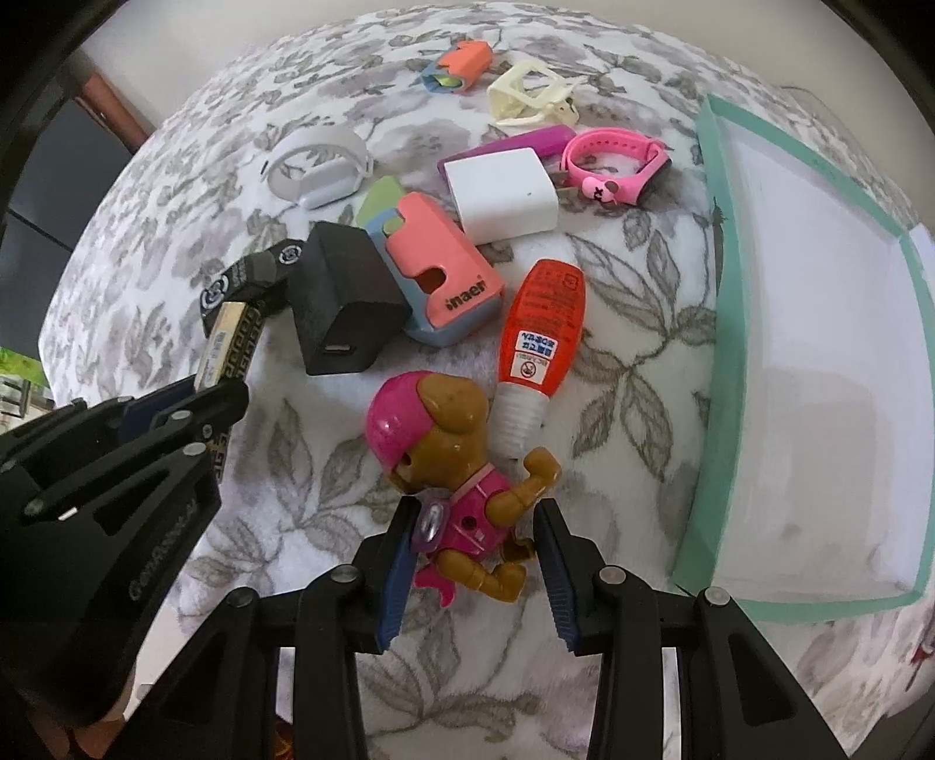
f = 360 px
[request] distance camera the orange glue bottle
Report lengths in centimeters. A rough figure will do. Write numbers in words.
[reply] Twelve centimetres
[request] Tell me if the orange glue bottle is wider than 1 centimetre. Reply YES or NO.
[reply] YES
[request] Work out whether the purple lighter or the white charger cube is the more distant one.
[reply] The purple lighter
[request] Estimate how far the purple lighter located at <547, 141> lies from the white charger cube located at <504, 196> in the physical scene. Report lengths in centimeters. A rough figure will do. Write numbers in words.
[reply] Seven centimetres
